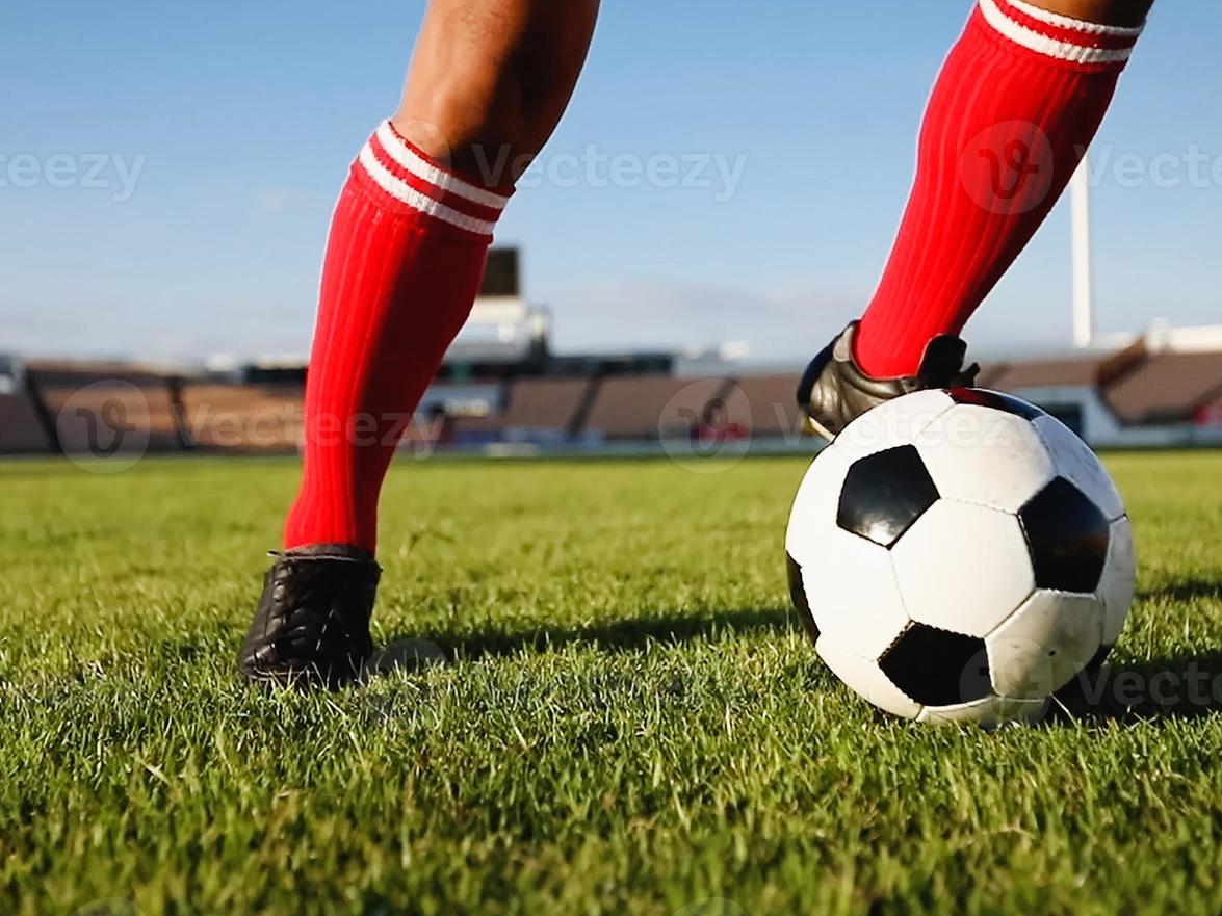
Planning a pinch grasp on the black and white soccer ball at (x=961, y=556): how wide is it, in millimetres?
~213 millimetres
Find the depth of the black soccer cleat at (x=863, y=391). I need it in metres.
~1.091 metres
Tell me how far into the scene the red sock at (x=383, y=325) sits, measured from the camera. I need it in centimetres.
~100.0 centimetres
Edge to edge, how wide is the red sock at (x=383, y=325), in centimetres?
~9.3 centimetres
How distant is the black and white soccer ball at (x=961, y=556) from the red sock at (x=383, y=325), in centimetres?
~40.9 centimetres
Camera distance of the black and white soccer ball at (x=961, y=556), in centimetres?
~88.3 centimetres
